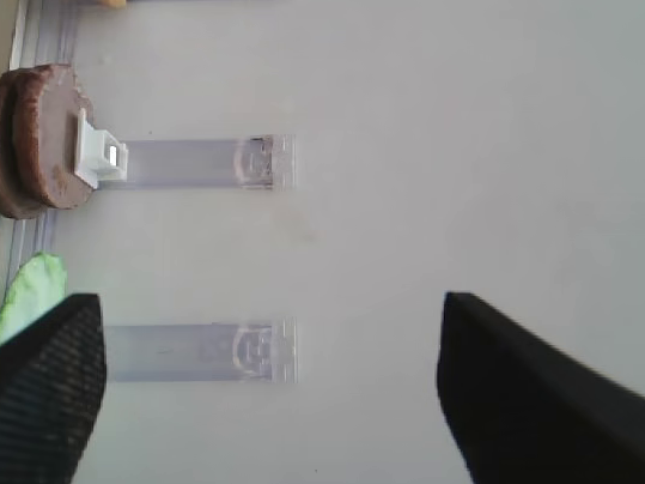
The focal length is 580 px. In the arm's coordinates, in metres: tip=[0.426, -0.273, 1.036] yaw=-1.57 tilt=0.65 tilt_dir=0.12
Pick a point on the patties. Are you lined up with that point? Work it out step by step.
Patties: pixel (30, 140)
Going straight down, the gripper lands at: (305, 356)
Gap right in the image ≈ -0.143 m
Gap up in the image ≈ 0.111 m
Image right, in the arm's axes = (cos(yaw), sin(yaw)) = (cos(-1.57), sin(-1.57)) = (0.001, -1.000)
Image up, in the arm's axes = (-sin(yaw), cos(yaw)) = (1.000, 0.001)
Move = gap right × image right + gap up × image up = -0.143 × (0.001, -1.000) + 0.111 × (1.000, 0.001) = (0.111, 0.143) m
Goal = tip + move = (0.426, -0.273) + (0.111, 0.143) = (0.537, -0.130) m
Distance to move = √(0.111² + 0.143²) = 0.181 m
Lined up (within 0.02 m)? 0.181 ≥ 0.02, so no
